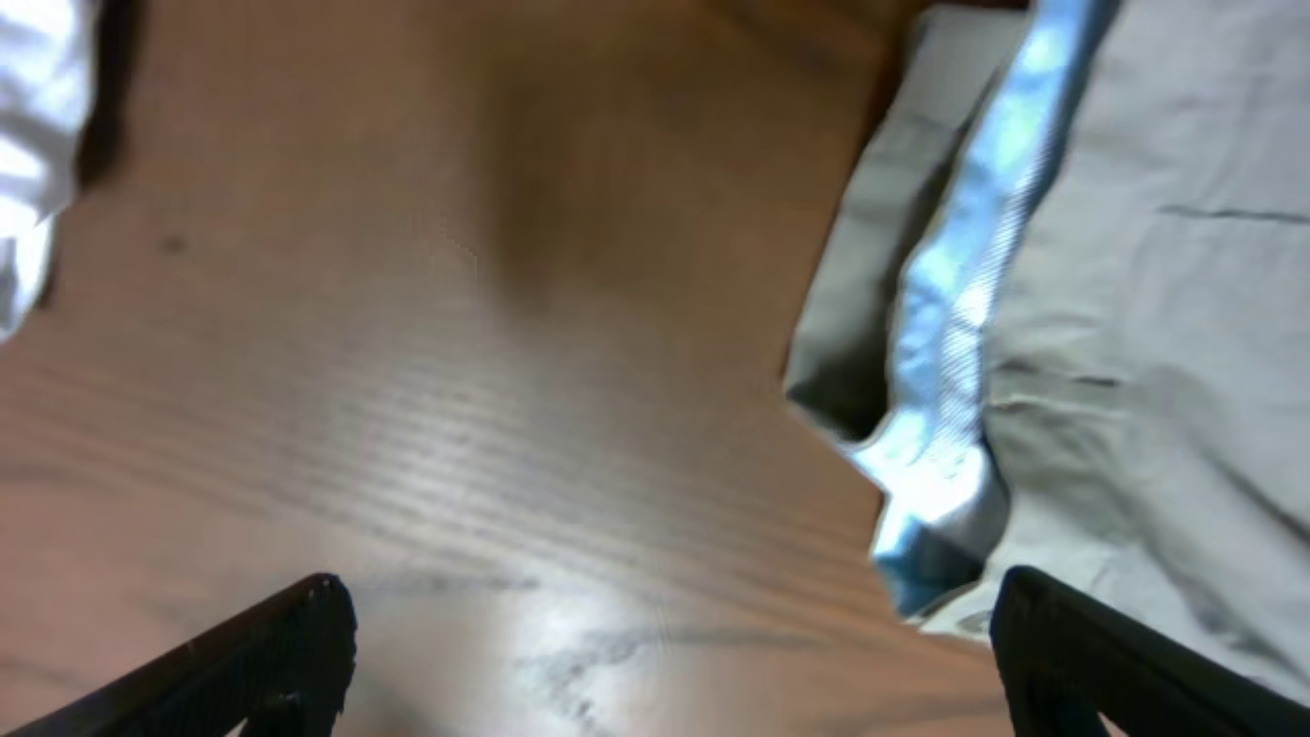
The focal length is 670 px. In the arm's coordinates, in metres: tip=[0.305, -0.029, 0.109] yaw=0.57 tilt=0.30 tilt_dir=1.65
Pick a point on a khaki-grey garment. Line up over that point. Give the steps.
Khaki-grey garment: pixel (1149, 381)
Spot straight below the gripper: (601, 403)
Error right in the picture ≈ 0.197 m
Error up in the picture ≈ 0.003 m
Picture right, in the arm's axes = (cos(yaw), sin(yaw)) = (cos(0.57), sin(0.57)) = (0.842, 0.540)
Picture up, in the arm's axes = (-sin(yaw), cos(yaw)) = (-0.540, 0.842)
Move = error right × picture right + error up × picture up = 0.197 × (0.842, 0.540) + 0.003 × (-0.540, 0.842) = (0.164, 0.109) m
Target = tip + move = (0.305, -0.029) + (0.164, 0.109) = (0.469, 0.080) m
Distance to move = √(0.164² + 0.109²) = 0.197 m
Lined up before the move (within 0.02 m)? 0.197 ≥ 0.02, so no
